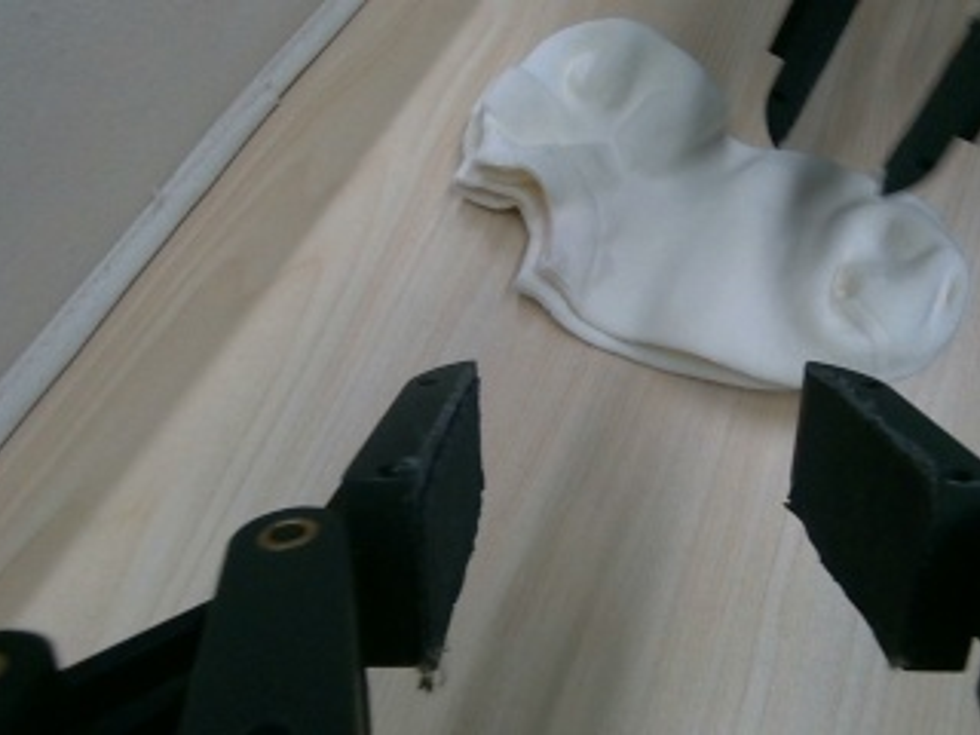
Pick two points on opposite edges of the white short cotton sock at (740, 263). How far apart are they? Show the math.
Actual size ≈ 15.4 cm
Edges: (482, 98), (910, 372)
Apparent size = √((910 − 482)² + (372 − 98)²) = 508 px
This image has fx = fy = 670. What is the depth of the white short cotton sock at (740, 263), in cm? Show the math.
Distance = focal length × actual size / apparent size = 670 × 15.4 / 508 = 20.3 cm
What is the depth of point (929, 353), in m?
0.185
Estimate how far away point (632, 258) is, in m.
0.204
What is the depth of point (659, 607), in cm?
16.7
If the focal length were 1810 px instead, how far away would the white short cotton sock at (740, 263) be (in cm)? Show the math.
Distance = focal length × actual size / apparent size = 1810 × 15.4 / 508 = 54.9 cm
